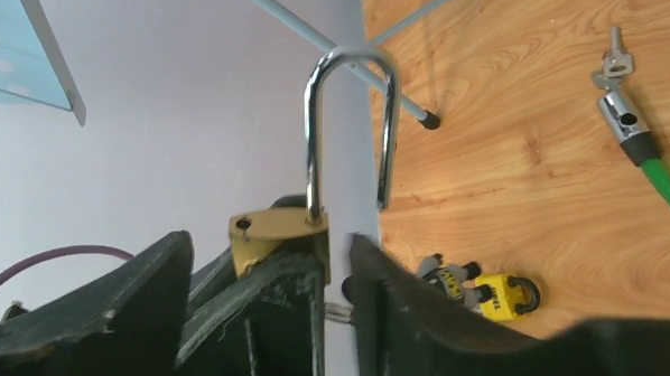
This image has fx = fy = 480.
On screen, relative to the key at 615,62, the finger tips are lower.
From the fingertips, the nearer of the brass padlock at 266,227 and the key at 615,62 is the brass padlock.
